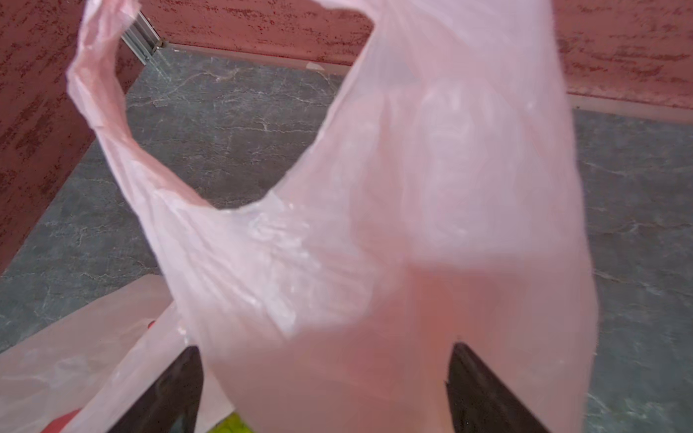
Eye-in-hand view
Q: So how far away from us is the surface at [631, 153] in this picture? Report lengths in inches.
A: Somewhere near 12.7 inches.
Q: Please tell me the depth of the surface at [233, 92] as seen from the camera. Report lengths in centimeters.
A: I'd say 42.2 centimeters.
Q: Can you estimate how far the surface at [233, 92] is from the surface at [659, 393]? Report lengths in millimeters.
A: About 480 millimeters.
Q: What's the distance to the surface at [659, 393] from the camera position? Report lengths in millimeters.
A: 264 millimeters or so.
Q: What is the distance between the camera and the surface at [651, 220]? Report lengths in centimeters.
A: Its depth is about 30.2 centimeters.
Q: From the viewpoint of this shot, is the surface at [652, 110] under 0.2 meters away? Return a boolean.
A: False
